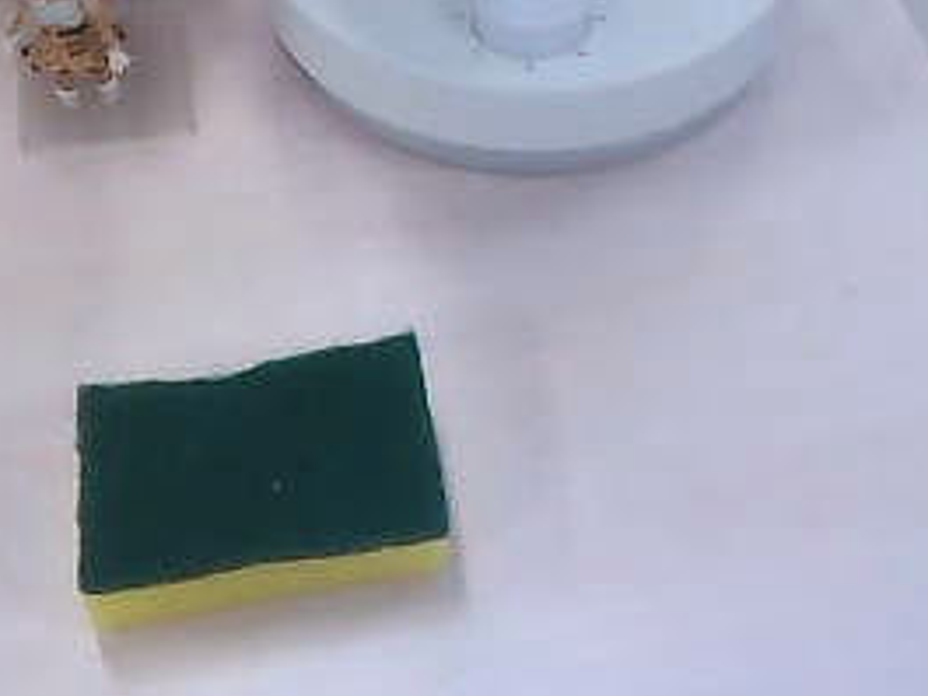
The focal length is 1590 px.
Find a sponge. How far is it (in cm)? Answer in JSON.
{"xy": [285, 473], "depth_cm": 45.8}
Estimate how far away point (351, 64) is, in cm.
54.9
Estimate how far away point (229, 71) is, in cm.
59.6
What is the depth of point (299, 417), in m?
0.47
